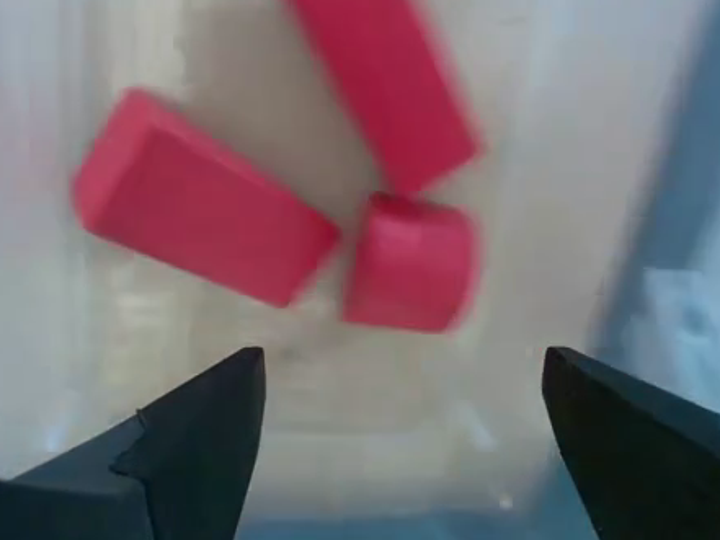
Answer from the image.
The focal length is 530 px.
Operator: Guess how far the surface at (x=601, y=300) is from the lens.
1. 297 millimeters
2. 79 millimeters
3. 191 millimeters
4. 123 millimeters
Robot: 3.
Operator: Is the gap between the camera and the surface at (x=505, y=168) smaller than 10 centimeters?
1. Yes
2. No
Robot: 2.
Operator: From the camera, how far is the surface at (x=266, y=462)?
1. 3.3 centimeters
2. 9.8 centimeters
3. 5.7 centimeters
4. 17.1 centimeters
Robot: 4.
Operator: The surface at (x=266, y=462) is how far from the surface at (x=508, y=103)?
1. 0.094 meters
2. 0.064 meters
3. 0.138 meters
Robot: 3.
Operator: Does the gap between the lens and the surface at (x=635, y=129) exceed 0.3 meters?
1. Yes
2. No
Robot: 2.
